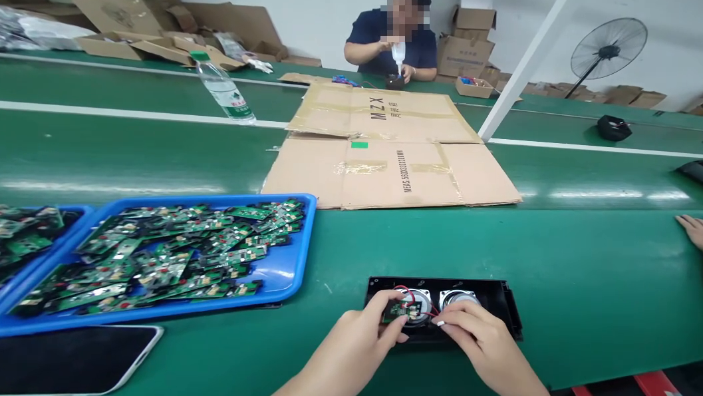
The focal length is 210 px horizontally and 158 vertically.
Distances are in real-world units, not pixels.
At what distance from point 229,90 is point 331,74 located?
30.40 inches

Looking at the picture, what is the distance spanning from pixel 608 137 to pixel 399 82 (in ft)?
3.633

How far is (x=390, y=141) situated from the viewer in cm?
66.7

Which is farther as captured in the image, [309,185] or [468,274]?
[309,185]

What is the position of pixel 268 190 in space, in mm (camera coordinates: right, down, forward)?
(-175, -24, 561)

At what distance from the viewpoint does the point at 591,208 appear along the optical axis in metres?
0.445

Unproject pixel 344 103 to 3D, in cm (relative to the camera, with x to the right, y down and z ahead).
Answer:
(-2.6, -49.6, 86.1)

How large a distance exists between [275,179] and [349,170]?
170 millimetres

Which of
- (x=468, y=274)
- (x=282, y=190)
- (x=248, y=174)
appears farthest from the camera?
(x=248, y=174)

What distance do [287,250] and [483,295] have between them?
14.58 inches

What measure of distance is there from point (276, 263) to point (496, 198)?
516mm

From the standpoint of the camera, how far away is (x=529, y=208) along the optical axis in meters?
0.475

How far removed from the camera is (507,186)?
0.491 metres

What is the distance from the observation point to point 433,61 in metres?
1.145

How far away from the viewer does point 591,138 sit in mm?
746

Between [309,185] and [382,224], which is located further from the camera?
[309,185]

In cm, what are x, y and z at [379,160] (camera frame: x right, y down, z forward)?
(8.0, -14.2, 60.5)

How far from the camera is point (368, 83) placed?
1.003m

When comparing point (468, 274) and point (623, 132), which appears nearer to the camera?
point (468, 274)

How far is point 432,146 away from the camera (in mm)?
645

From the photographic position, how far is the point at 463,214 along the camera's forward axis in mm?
469

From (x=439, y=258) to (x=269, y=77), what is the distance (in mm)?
1218

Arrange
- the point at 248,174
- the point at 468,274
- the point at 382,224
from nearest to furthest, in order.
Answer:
the point at 468,274 < the point at 382,224 < the point at 248,174
